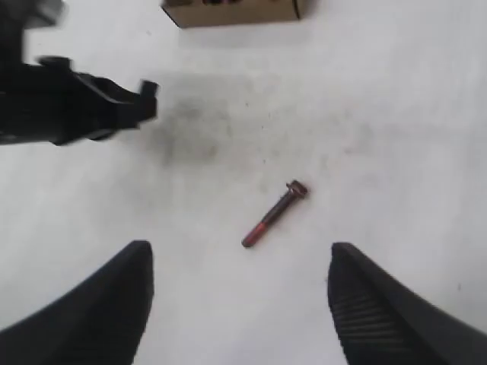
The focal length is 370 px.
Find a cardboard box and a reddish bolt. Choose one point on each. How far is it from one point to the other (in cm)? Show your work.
Cardboard box: pixel (229, 11), depth ≈ 39.7 cm
Reddish bolt: pixel (274, 214), depth ≈ 32.4 cm
Gap in the image plane ≈ 20.9 cm
Depth gap = 39.7 - 32.4 = 7.3 cm
Total distance = sqrt(gap in the image plane^2 + depth gap^2) = sqrt(20.9^2 + 7.3^2) = 22.1 cm
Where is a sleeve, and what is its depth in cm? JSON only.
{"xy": [148, 99], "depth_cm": 34.9}
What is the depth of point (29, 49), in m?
0.55
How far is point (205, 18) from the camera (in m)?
0.42
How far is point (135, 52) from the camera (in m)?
0.47
